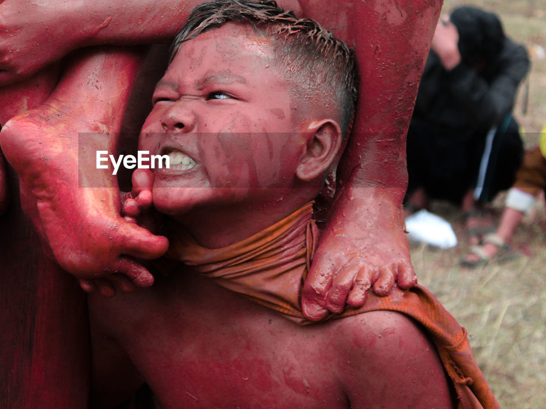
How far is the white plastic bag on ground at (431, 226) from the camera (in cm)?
382.0
